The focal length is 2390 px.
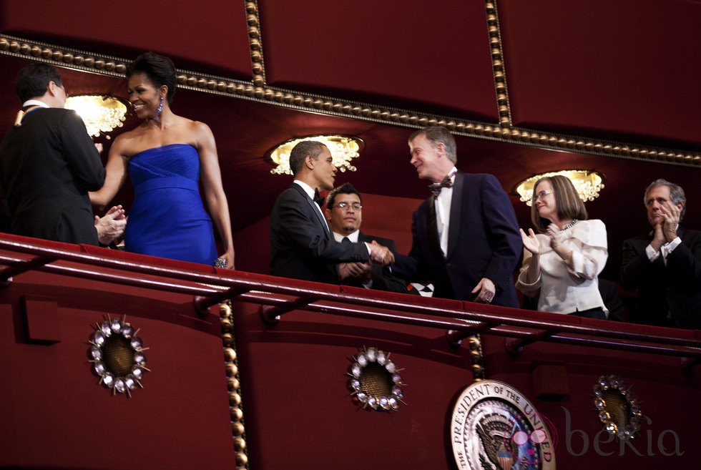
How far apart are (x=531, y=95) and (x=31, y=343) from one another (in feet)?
21.0

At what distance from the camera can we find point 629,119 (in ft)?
46.8

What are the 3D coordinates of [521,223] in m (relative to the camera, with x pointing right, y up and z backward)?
(1.20, 0.08, -16.84)

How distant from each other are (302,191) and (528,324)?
171 centimetres

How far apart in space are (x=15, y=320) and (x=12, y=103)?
13.6 ft

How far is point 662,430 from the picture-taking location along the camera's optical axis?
34.3ft

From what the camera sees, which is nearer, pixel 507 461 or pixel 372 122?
pixel 507 461

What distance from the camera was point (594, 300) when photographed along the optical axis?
1087 centimetres

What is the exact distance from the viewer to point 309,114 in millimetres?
12875

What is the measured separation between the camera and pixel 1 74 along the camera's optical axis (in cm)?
1144

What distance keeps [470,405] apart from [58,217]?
182 centimetres

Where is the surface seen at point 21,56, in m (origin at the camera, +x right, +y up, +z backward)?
(-1.54, 0.83, -11.14)

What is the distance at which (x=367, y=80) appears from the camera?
42.5 ft

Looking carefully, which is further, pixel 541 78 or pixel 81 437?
pixel 541 78

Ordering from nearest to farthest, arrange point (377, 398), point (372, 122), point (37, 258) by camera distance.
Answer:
point (37, 258) < point (377, 398) < point (372, 122)

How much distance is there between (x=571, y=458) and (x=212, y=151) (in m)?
2.05

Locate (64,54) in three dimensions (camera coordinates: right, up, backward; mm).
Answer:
(-1367, 863, -11414)

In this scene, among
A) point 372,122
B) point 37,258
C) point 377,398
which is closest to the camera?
point 37,258

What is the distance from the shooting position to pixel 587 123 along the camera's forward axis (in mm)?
14078

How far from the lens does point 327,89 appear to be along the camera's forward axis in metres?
12.8

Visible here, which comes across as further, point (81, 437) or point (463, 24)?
point (463, 24)

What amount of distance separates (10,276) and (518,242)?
3092 millimetres

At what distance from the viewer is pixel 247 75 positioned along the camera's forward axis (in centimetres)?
1235
